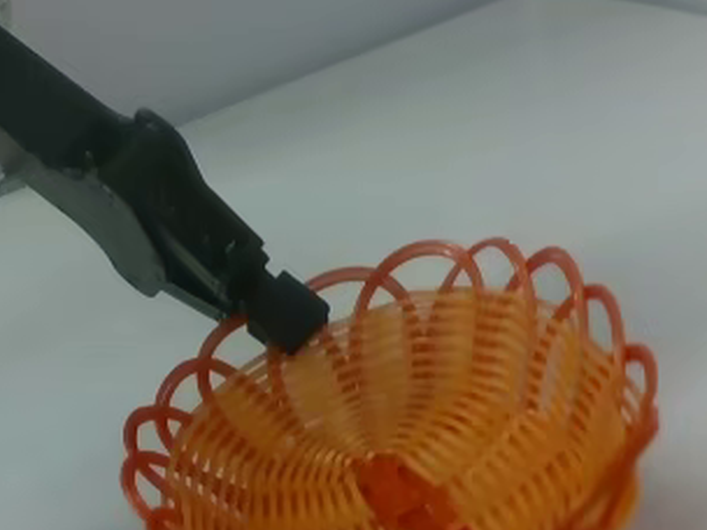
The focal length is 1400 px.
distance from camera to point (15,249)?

73.4 cm or so.

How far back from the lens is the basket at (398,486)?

That's 40.7 cm.

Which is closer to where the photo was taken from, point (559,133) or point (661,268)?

Closer: point (661,268)

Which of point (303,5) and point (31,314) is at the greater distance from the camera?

That's point (303,5).

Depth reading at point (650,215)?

It's roughly 57.6 cm from the lens.

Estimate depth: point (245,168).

Roughly 75.9 cm.

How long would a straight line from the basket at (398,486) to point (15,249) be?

Approximately 38.6 cm.

